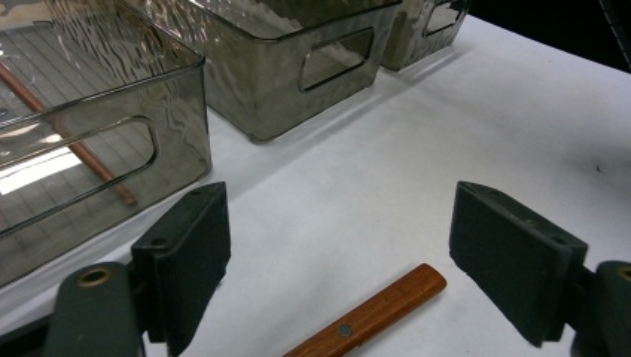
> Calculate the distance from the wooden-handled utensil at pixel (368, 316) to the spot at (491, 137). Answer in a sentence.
The real-world distance between the wooden-handled utensil at pixel (368, 316) and the spot at (491, 137) is approximately 0.211 m.
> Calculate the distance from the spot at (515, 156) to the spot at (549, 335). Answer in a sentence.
The real-world distance between the spot at (515, 156) and the spot at (549, 335) is approximately 0.237 m.
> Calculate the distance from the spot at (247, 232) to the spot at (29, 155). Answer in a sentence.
The real-world distance between the spot at (247, 232) and the spot at (29, 155) is approximately 0.100 m.
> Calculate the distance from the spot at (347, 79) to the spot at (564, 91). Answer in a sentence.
The real-world distance between the spot at (347, 79) and the spot at (564, 91) is approximately 0.281 m.
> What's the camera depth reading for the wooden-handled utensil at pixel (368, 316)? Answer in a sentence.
From the lens, the wooden-handled utensil at pixel (368, 316) is about 0.147 m away.
